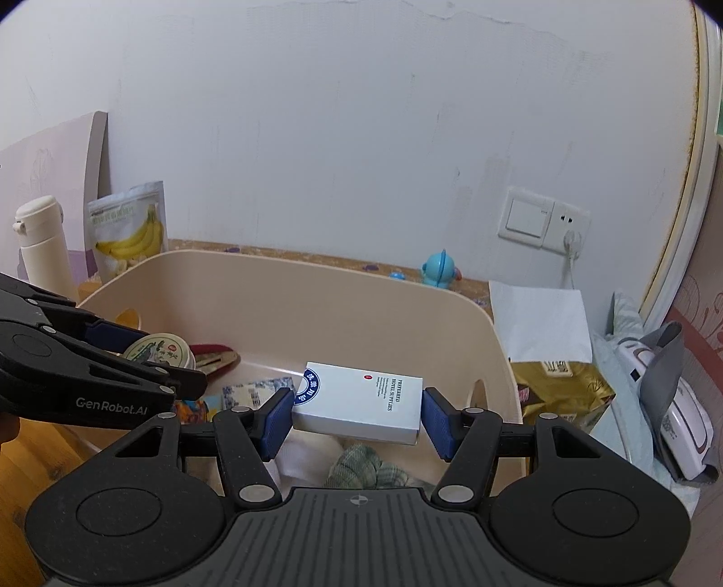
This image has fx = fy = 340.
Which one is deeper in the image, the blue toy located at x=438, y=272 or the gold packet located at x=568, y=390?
the blue toy
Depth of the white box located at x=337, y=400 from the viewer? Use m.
0.128m
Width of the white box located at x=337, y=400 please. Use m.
0.027m
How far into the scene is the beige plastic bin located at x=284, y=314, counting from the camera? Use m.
0.290m
